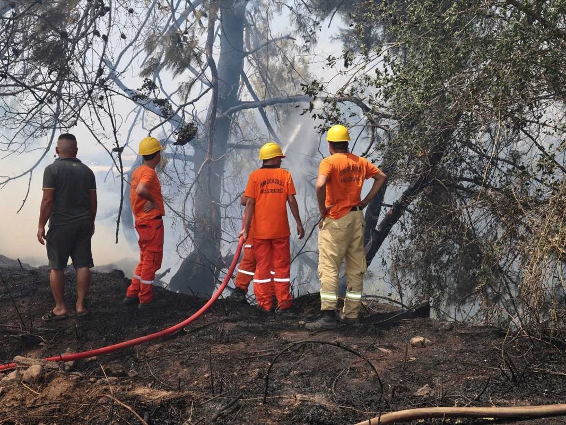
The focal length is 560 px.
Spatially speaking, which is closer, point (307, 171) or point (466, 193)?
point (466, 193)

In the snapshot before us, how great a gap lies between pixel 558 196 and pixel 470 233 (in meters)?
2.73

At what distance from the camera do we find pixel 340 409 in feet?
10.1

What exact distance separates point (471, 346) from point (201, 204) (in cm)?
997

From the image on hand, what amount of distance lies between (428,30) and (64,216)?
406cm

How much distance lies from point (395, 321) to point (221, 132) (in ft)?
34.1

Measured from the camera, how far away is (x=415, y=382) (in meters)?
3.64

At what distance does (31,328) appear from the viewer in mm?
4876

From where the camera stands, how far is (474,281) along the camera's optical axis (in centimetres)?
729

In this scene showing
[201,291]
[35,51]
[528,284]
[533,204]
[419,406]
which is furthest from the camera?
[201,291]

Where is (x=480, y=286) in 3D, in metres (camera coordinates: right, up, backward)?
(1.89, -0.71, -5.40)

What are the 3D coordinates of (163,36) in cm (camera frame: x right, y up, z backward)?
(-217, 318, -1023)

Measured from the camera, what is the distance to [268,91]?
553 inches

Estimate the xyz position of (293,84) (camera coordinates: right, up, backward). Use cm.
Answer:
(26, 310, -1365)

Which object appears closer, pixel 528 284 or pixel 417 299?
pixel 528 284

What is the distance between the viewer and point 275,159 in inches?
221

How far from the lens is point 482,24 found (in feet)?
20.2

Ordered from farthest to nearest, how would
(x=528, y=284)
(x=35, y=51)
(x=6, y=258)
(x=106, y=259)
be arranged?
(x=106, y=259) > (x=6, y=258) > (x=35, y=51) > (x=528, y=284)

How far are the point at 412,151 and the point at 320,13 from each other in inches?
215

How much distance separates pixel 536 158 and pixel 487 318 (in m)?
2.15

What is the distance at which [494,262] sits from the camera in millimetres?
5542

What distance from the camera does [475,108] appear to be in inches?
214

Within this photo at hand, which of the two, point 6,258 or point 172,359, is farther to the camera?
point 6,258
